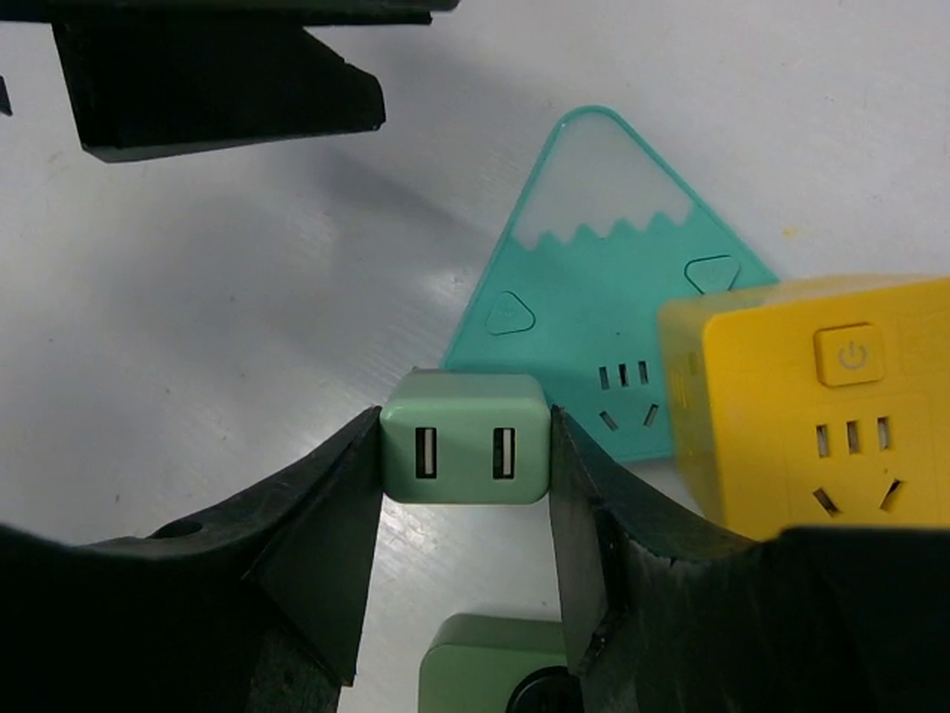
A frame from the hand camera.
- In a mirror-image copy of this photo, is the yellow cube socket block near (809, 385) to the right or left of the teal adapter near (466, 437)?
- Left
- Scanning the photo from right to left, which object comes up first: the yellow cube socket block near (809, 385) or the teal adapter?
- The yellow cube socket block
